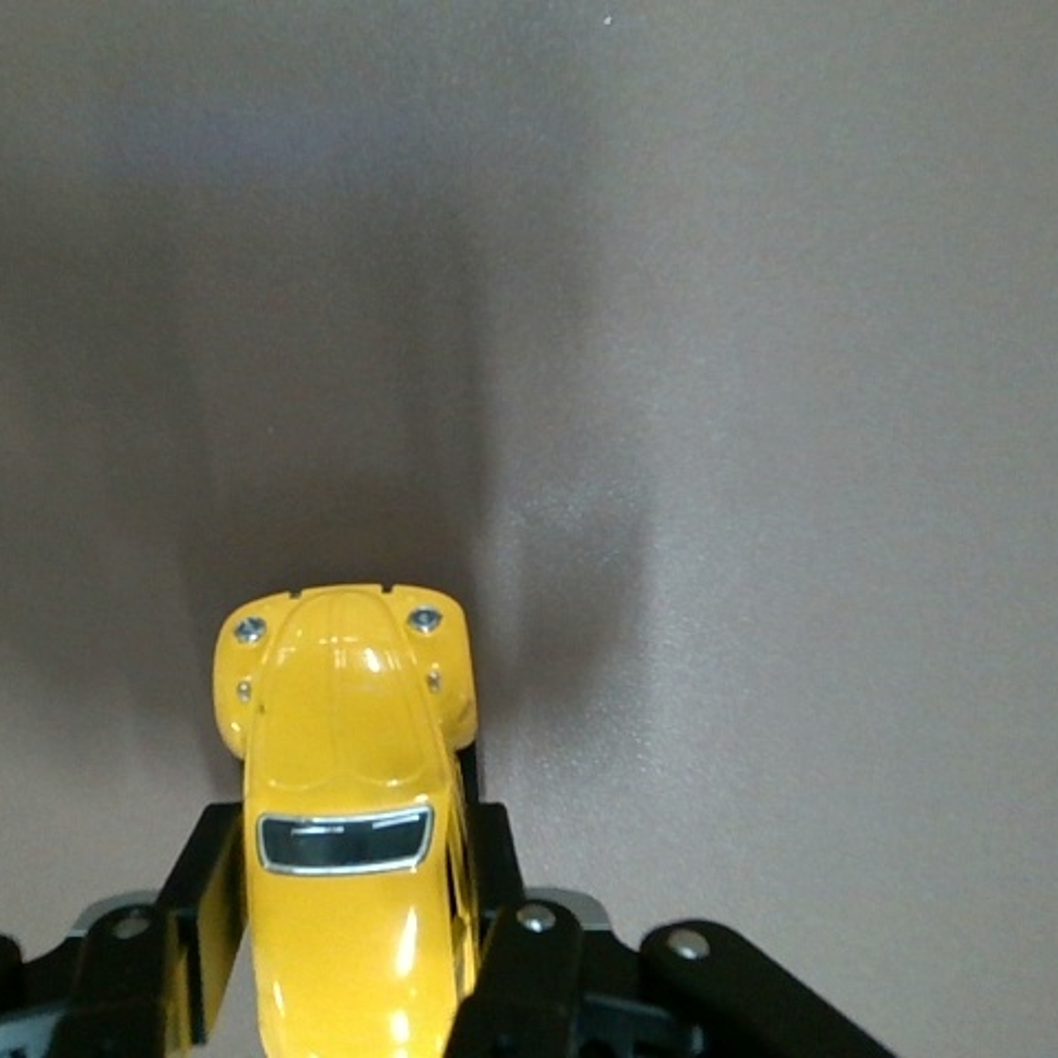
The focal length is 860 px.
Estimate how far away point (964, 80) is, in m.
0.145
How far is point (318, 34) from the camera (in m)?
0.148
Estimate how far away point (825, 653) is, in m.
0.163
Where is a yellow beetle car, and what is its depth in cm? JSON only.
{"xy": [342, 684], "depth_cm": 13.7}
